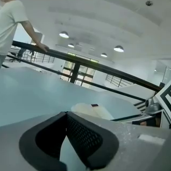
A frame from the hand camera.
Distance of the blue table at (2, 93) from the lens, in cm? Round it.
Roughly 24 cm from the viewpoint.
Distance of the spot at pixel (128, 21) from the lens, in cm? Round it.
Roughly 305 cm from the viewpoint.
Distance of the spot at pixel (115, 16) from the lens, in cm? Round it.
Roughly 304 cm from the viewpoint.
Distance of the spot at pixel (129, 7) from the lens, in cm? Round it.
Roughly 223 cm from the viewpoint.
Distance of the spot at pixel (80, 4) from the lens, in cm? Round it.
Roughly 263 cm from the viewpoint.
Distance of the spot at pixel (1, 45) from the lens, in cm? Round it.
Roughly 47 cm from the viewpoint.
